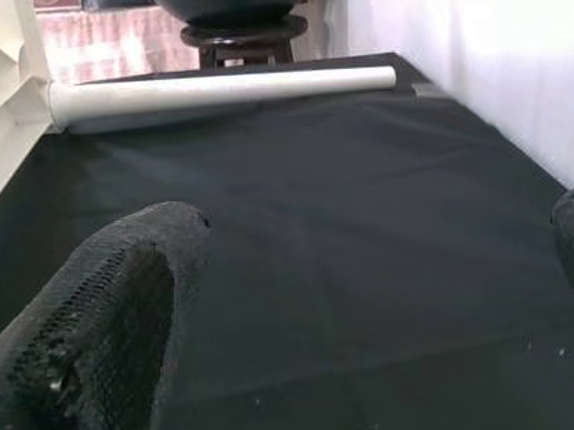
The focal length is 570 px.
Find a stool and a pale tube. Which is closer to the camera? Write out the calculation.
Stool: pixel (258, 43), depth ~ 118.5 cm
Pale tube: pixel (90, 101), depth ~ 61.1 cm
Comparison: 61.1 < 118.5
Closer: pale tube
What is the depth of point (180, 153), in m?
0.535
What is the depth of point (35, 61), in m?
0.573
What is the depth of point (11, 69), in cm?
52.1
